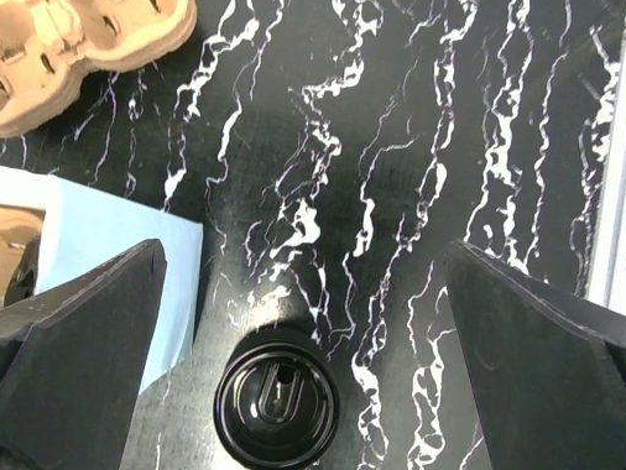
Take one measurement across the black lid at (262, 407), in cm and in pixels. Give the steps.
Actual size ≈ 8.6 cm
Edges: (218, 432), (328, 372)
Size in the image = √((328 − 218)² + (432 − 372)²) = 125 px
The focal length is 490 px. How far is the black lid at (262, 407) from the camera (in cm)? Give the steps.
Depth = focal length × actual size / size in the image = 490 × 8.6 / 125 = 33.7 cm
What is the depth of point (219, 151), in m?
0.443
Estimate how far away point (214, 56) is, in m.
0.457
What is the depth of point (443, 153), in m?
0.447
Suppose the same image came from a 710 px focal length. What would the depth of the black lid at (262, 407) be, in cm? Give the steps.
Depth = focal length × actual size / size in the image = 710 × 8.6 / 125 = 48.8 cm
